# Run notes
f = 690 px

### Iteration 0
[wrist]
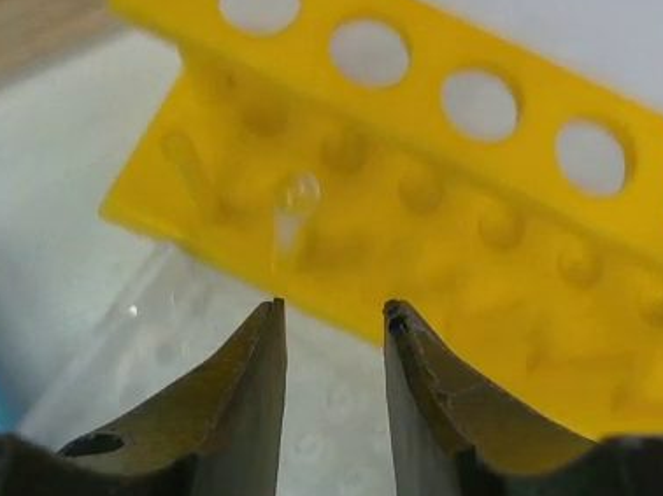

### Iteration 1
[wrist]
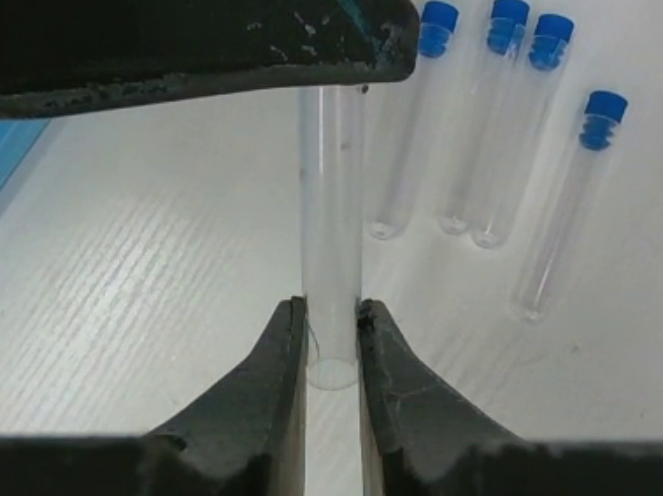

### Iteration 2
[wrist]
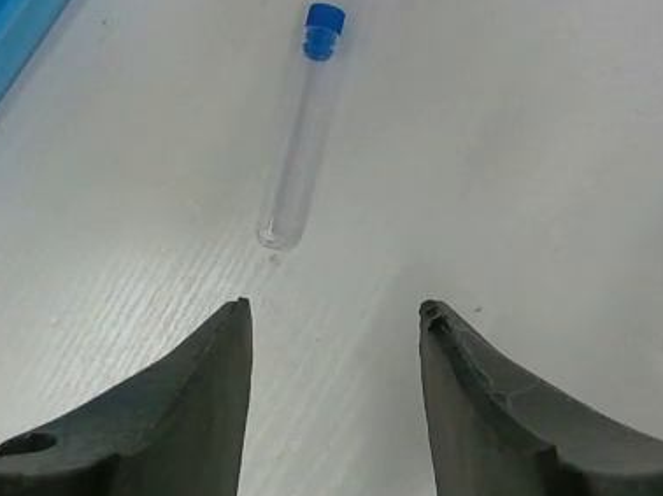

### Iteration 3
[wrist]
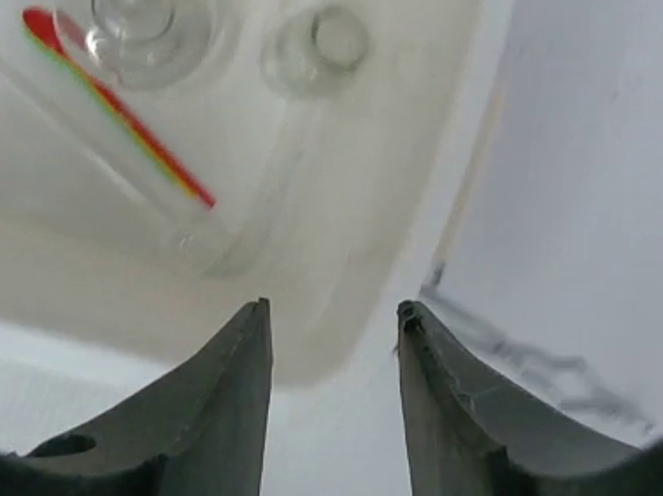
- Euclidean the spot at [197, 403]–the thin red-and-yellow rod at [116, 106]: 33 cm.
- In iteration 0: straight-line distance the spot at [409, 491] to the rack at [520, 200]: 9 cm.
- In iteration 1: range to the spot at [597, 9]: 24 cm.
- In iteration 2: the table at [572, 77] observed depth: 23 cm.
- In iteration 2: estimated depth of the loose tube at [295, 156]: 24 cm.
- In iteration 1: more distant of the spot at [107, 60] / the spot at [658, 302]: The spot at [658, 302].
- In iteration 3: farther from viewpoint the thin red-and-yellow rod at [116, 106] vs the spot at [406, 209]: The thin red-and-yellow rod at [116, 106].
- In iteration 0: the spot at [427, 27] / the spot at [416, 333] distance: 9 cm.
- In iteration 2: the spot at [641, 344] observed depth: 22 cm.
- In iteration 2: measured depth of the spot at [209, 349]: 11 cm.
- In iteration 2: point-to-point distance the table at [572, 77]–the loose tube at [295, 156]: 10 cm.
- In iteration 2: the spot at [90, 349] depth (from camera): 23 cm.
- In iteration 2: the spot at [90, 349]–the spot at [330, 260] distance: 9 cm.
